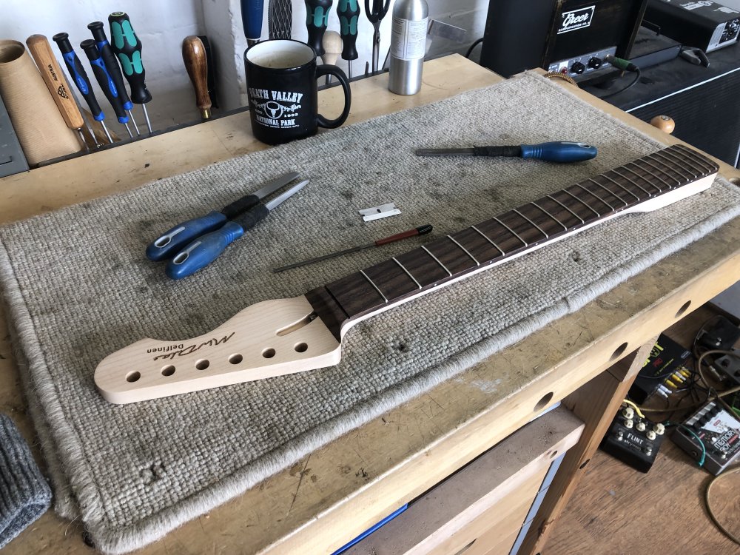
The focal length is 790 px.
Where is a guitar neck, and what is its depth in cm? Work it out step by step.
Position in the image: (513, 234)
Edge pixels: (314, 311), (708, 160)
Size in the image = √((708 - 314)² + (311 - 160)²) = 422 px
True size ≈ 40.0 cm
Depth = focal length × true size / size in the image = 790 × 40.0 / 422 = 74.9 cm
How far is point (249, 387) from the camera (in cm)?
64.3
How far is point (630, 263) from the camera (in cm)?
75.1
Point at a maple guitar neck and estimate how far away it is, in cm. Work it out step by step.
Position in the image: (392, 283)
Edge pixels: (108, 398), (707, 158)
Size in the image = √((707 - 108)² + (398 - 158)²) = 645 px
True size ≈ 56.0 cm
Depth = focal length × true size / size in the image = 790 × 56.0 / 645 = 68.6 cm
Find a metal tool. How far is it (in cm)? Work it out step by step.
Position in the image: (524, 152)
Edge pixels: (416, 152), (595, 152)
Size in the image = 595 - 416 = 179 px
True size ≈ 19.6 cm
Depth = focal length × true size / size in the image = 790 × 19.6 / 179 = 86.5 cm
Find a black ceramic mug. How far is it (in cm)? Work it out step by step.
Position in the image: (288, 91)
Edge pixels: (268, 41), (305, 136)
Size in the image = √((305 - 268)² + (136 - 41)²) = 102 px
True size ≈ 11.4 cm
Depth = focal length × true size / size in the image = 790 × 11.4 / 102 = 88.3 cm
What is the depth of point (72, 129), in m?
0.903
